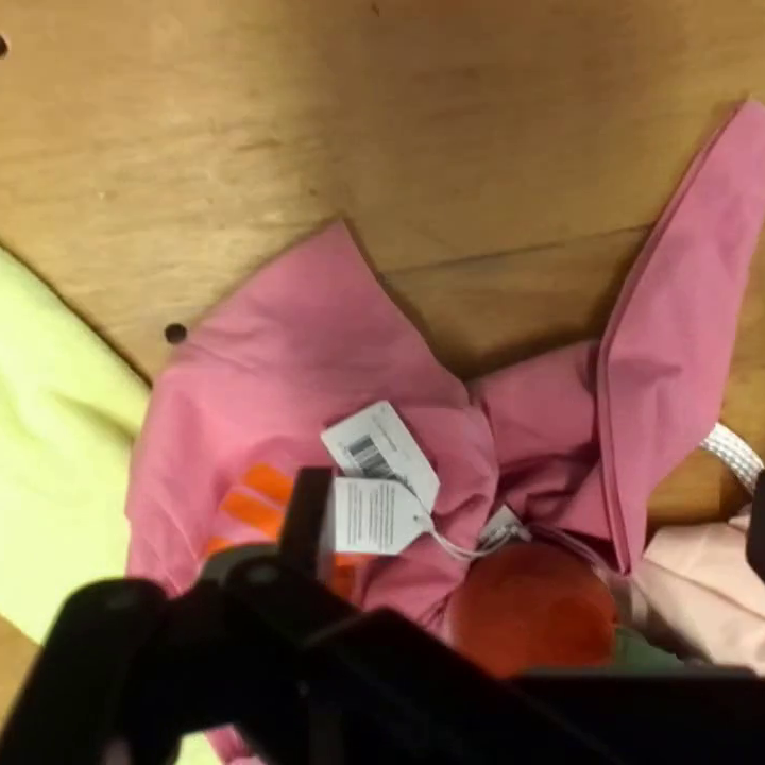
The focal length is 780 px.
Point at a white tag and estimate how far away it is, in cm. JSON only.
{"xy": [383, 519], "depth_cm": 30.5}
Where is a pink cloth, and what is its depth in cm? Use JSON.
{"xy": [307, 349], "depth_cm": 32.4}
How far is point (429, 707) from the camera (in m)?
0.081
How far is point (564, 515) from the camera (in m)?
0.338
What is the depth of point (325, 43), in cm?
31.5
